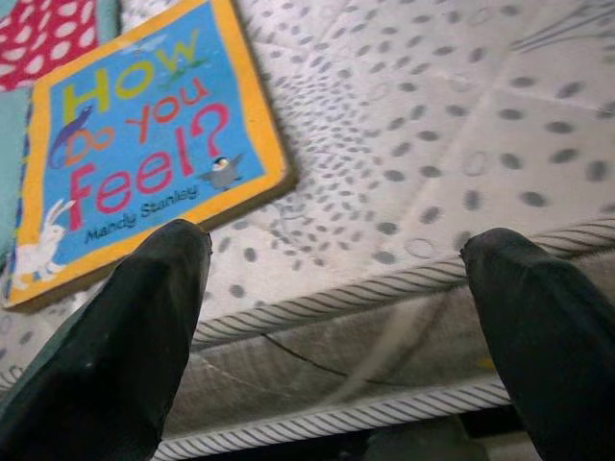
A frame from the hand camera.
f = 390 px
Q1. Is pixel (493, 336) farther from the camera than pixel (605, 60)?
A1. no

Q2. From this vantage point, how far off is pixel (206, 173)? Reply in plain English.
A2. Close to 0.199 meters.

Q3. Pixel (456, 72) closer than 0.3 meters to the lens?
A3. yes

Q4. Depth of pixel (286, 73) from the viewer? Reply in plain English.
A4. Somewhere near 0.212 meters.

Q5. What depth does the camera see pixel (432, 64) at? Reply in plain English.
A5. Maybe 0.176 meters.

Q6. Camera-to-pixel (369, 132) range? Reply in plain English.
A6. Maybe 0.175 meters.

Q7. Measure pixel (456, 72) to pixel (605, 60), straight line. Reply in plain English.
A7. About 0.053 meters apart.

